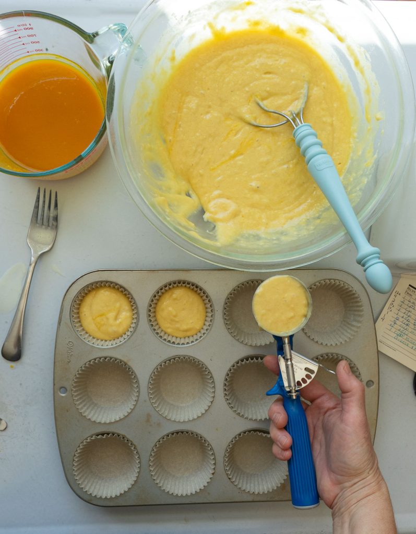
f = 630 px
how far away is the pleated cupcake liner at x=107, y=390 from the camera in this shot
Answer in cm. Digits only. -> 71.0
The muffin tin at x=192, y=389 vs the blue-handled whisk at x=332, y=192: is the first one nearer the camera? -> no
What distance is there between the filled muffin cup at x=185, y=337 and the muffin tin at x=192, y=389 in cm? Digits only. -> 6.5
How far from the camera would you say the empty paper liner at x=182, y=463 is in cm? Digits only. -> 71.1
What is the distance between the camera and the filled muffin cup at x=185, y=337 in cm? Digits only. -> 69.2
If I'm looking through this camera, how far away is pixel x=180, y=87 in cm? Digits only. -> 65.3
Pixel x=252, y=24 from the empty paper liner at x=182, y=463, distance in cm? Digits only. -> 48.2
